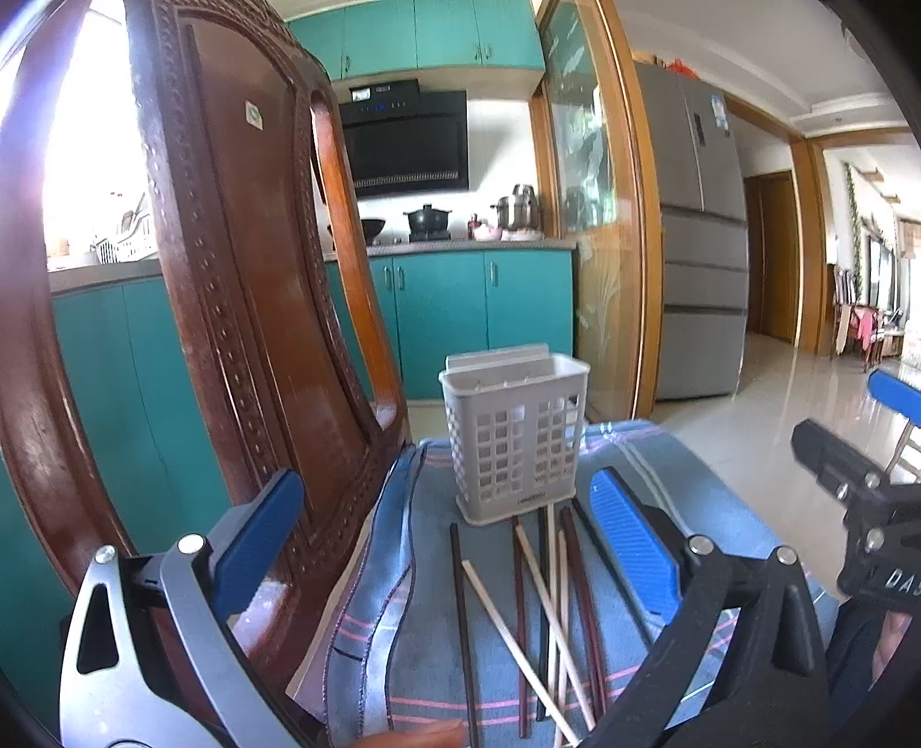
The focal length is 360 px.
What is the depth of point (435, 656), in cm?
19.7
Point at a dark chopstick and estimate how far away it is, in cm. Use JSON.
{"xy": [455, 538], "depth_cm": 32.2}
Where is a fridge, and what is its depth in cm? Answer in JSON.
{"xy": [701, 193], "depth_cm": 124.7}
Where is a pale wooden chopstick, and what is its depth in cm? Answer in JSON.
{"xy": [475, 583], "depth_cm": 26.6}
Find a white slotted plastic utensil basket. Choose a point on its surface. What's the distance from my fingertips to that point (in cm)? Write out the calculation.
Where the fingertips would meet: at (444, 464), depth ≈ 13.1 cm
White slotted plastic utensil basket: at (513, 403), depth ≈ 32.4 cm
Forward = object depth - fingertip depth = 32.4 - 13.1 = 19.3 cm
Right of the fingertips ≈ 6.3 cm
Down from the fingertips ≈ -0.6 cm
Distance = sqrt(forward^2 + right^2 + down^2) = sqrt(19.3^2 + 6.3^2 + (-0.6)^2) = 20.3 cm
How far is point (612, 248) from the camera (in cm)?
117.5
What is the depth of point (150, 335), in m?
0.571
